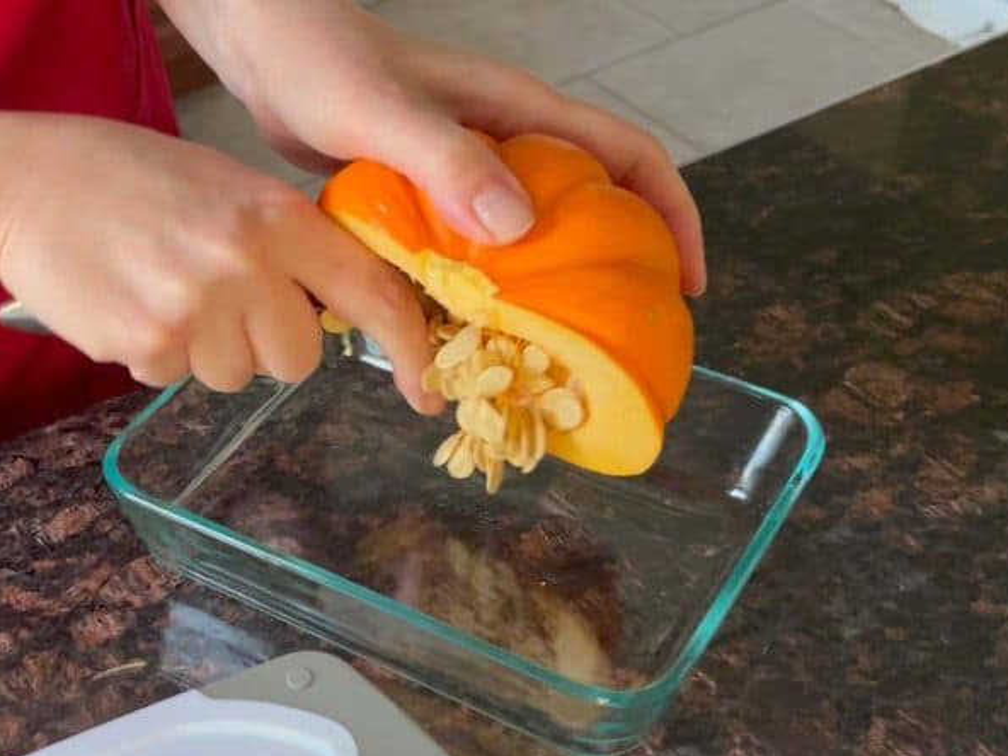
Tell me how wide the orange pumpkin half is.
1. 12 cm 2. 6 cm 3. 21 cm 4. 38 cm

1

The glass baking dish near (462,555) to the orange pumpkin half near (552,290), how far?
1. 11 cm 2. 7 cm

1

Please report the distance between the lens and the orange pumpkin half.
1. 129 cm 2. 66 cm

2

